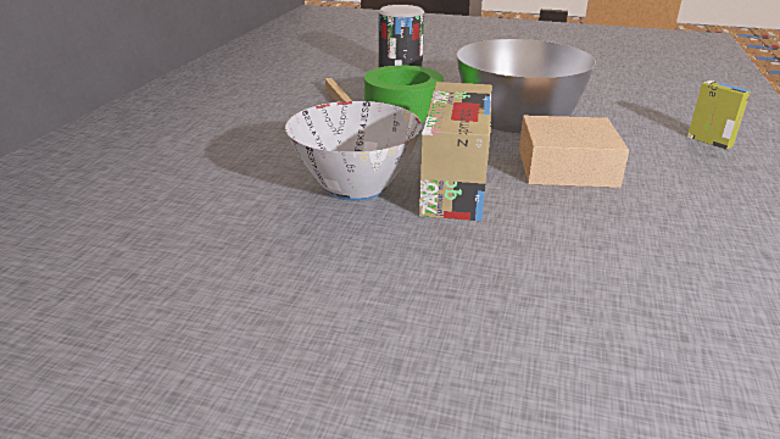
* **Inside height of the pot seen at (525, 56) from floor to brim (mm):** 78 millimetres
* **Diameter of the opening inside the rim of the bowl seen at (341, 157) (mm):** 143 millimetres
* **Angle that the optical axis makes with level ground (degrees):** 31°
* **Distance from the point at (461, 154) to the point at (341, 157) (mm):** 116 millimetres
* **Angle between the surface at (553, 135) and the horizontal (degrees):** 0°
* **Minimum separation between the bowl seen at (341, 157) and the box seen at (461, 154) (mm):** 6 millimetres
